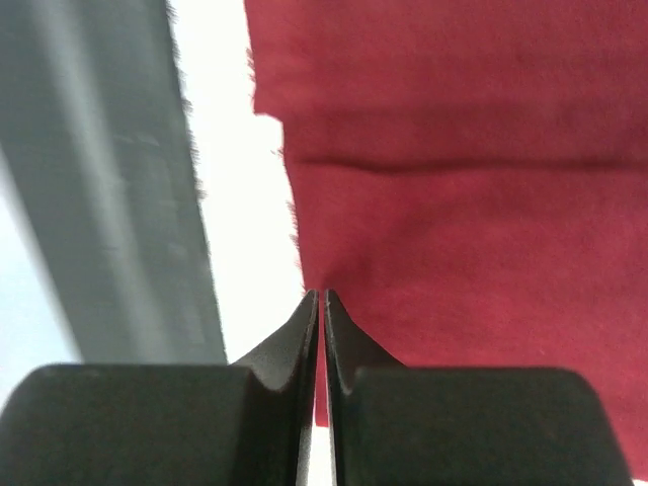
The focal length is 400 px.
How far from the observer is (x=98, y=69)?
0.159m

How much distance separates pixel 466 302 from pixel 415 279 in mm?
20

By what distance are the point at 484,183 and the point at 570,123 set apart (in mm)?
29

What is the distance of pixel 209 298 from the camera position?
0.196 meters

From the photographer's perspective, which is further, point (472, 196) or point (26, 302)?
point (26, 302)

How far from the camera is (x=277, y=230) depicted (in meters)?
0.164

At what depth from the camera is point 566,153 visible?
0.120 m

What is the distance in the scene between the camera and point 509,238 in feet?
0.441

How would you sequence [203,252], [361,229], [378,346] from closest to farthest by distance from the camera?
1. [378,346]
2. [361,229]
3. [203,252]

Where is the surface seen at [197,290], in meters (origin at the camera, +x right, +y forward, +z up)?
(-0.062, 0.196, -0.021)

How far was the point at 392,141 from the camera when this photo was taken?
134 millimetres

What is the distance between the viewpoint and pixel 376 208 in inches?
5.61

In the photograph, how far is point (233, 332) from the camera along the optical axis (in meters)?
0.201

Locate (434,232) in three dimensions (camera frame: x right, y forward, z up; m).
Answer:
(0.039, 0.140, 0.005)

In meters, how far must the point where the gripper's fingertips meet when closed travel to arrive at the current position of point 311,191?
0.040

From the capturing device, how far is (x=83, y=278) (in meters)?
0.225

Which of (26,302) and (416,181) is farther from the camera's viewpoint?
(26,302)

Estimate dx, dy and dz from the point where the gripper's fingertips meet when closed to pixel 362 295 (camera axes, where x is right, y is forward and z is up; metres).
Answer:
(0.017, 0.009, 0.000)

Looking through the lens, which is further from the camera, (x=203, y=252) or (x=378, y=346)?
(x=203, y=252)

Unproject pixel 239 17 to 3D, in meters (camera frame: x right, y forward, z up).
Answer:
(-0.028, 0.131, 0.076)

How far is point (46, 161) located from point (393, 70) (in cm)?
17.3

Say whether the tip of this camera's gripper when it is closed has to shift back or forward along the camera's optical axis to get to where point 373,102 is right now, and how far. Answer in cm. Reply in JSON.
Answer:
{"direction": "back", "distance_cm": 1.9}

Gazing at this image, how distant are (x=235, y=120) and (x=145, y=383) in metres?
0.131

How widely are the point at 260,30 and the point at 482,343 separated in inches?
5.45

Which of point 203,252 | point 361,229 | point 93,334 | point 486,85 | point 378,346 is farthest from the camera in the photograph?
point 93,334

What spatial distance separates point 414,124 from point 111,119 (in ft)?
0.417

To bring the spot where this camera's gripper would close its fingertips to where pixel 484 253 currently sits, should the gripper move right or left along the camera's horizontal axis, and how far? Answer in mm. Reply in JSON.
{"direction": "right", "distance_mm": 57}
